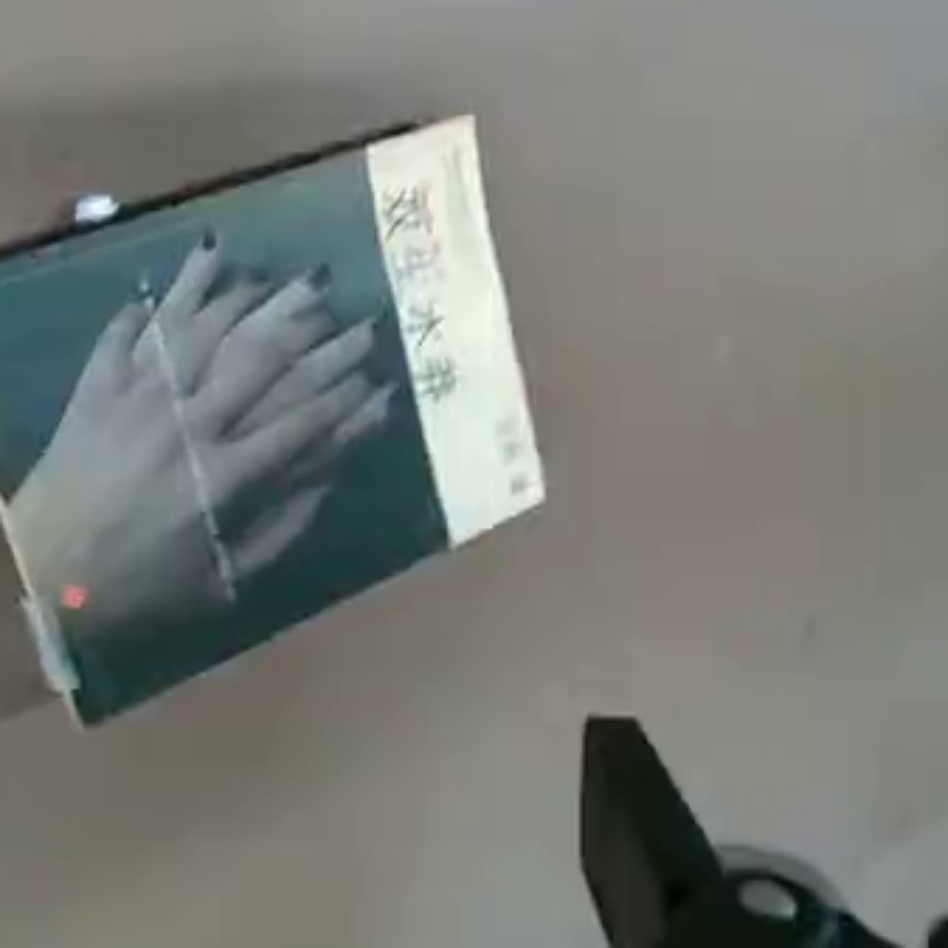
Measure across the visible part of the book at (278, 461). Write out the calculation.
Actual size ≈ 16.5 cm
Opposite edges: (193, 189), (324, 608)
Size in the image = sqrt((324 - 193)^2 + (608 - 189)^2) = 439 px
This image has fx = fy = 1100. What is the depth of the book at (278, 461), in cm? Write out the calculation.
Distance = focal length * actual size / size in the image = 1100 * 16.5 / 439 = 41.3 cm
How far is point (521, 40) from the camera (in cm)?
43.5
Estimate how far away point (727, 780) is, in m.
0.586
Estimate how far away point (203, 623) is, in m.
0.392
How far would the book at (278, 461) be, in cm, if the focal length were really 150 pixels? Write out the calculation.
Distance = focal length * actual size / size in the image = 150 * 16.5 / 439 = 5.6 cm
